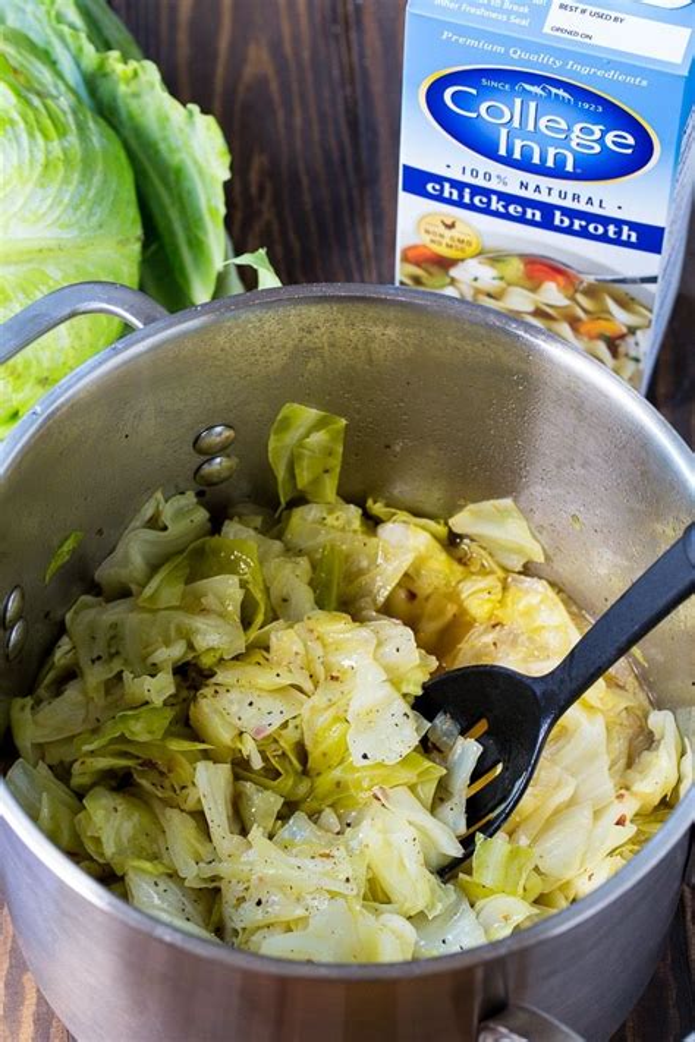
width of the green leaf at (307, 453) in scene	3 cm
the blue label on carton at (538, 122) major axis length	9 cm
